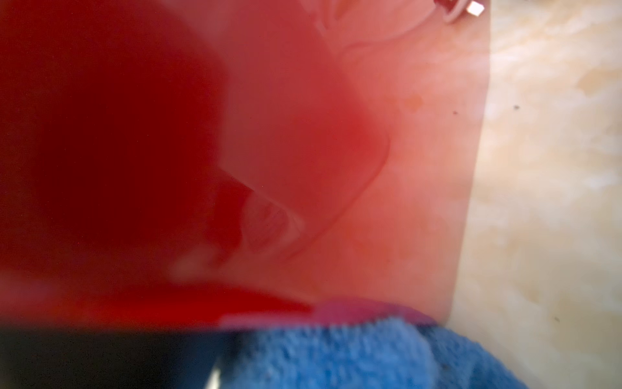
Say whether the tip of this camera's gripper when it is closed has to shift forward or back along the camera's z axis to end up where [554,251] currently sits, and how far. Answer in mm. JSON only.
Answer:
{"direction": "forward", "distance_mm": 21}

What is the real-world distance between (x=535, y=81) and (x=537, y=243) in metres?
0.106

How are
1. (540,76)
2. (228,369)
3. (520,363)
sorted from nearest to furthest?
(228,369), (520,363), (540,76)

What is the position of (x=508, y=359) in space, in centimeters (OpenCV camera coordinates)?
(10.4, 8.2, 11.0)

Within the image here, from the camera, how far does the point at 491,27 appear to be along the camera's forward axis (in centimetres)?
18.1

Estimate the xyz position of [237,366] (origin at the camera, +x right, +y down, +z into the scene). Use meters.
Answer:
(-0.020, 0.051, 0.066)

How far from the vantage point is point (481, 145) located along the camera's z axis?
0.152 m

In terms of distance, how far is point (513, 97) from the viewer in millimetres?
153

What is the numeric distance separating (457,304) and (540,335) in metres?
0.034

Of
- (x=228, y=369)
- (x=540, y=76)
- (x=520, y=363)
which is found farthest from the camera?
(x=540, y=76)

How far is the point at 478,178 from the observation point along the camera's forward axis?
14.5cm

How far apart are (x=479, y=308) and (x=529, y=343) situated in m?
0.021

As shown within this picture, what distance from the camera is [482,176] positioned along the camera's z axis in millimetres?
145

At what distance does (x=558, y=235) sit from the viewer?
0.117 metres

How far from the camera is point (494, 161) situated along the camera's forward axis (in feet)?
0.474

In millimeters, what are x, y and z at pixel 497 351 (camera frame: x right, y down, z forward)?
(101, 81, 113)

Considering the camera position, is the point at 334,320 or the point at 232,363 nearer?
the point at 232,363

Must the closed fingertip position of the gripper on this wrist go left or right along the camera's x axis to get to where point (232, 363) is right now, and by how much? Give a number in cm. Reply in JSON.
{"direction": "left", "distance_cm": 2.0}

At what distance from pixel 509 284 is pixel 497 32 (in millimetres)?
182

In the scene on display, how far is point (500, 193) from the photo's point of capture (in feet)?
0.449

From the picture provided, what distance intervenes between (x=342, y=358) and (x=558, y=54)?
22.7 centimetres

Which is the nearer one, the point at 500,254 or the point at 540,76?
the point at 500,254

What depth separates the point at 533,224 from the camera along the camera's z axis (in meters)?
0.124

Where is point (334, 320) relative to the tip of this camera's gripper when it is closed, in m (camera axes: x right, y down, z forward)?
(0.015, 0.013, 0.015)

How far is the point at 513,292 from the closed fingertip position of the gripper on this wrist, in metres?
0.116

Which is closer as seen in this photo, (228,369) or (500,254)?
(228,369)

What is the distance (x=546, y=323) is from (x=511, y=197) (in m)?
0.063
